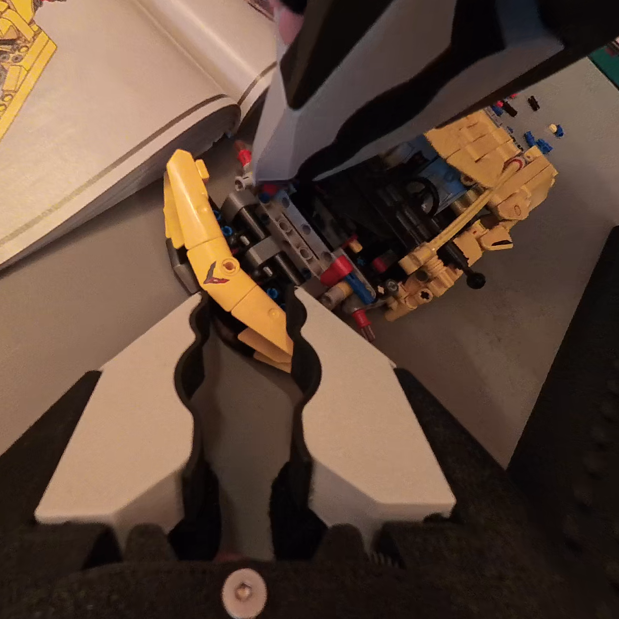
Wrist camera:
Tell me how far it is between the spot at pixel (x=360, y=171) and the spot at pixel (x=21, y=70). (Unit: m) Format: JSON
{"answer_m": 0.147}
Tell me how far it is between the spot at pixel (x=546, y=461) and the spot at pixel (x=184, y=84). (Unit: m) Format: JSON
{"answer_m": 0.255}
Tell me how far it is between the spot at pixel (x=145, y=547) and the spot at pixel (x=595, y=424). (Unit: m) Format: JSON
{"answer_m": 0.259}
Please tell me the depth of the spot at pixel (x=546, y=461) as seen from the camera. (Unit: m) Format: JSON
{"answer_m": 0.213}
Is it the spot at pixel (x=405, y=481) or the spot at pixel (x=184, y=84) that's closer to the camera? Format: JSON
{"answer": "spot at pixel (x=405, y=481)"}
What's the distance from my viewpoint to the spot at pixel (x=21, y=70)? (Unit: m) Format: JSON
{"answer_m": 0.142}
